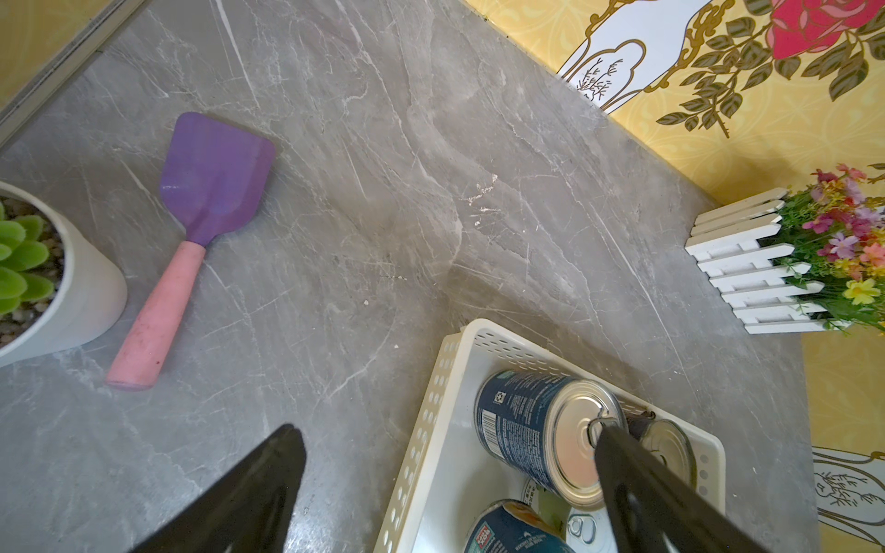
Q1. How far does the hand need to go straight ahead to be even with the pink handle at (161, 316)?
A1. 118 millimeters along the approach axis.

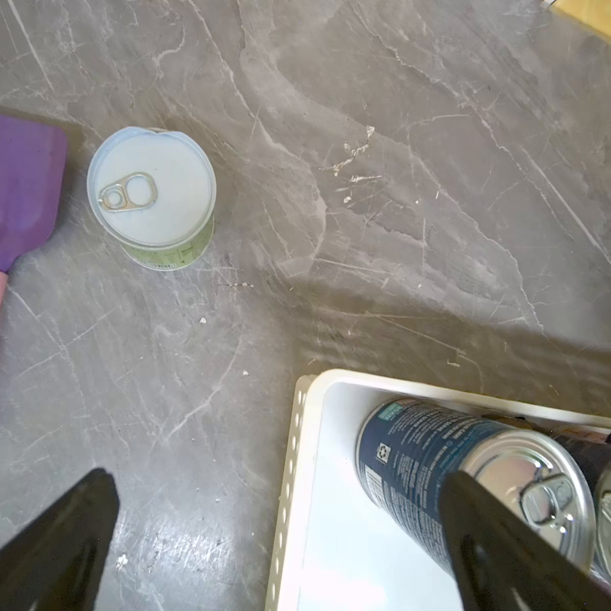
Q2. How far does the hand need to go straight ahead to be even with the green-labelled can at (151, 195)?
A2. 152 millimeters along the approach axis.

